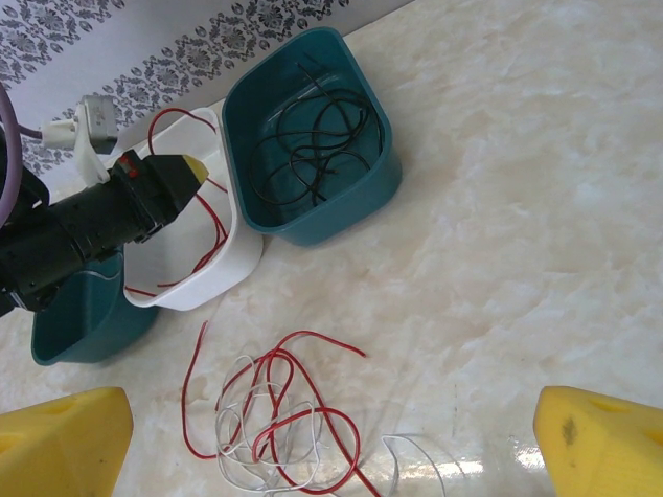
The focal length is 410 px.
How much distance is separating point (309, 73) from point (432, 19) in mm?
157

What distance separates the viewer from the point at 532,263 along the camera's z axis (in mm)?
320

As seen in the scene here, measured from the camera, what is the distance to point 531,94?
1.241 feet

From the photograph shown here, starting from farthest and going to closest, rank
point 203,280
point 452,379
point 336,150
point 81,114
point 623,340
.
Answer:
point 336,150, point 203,280, point 81,114, point 452,379, point 623,340

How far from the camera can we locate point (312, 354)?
0.381 m

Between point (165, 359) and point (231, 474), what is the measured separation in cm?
16.0

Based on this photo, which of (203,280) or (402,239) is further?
(203,280)

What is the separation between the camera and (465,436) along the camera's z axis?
0.295 m

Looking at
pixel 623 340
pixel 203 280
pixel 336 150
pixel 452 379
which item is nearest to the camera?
pixel 623 340

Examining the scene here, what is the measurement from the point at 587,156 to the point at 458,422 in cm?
23.5

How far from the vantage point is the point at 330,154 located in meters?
0.456

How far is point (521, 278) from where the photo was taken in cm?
32.0

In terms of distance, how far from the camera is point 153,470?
1.359 feet

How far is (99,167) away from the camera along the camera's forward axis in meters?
0.349

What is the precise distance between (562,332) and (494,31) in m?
0.316

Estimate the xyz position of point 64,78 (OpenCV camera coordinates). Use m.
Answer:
(-0.380, -0.241, 0.580)

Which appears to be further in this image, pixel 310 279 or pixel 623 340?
pixel 310 279

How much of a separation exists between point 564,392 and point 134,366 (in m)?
0.505

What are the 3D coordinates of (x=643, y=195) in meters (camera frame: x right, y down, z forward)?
(0.230, -0.039, 0.301)

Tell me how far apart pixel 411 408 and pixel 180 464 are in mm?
244

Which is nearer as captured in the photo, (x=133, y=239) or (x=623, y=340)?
(x=623, y=340)

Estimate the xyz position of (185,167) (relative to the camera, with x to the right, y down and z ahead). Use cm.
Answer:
(-14.1, -7.8, 39.8)

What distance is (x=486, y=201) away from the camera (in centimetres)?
35.8
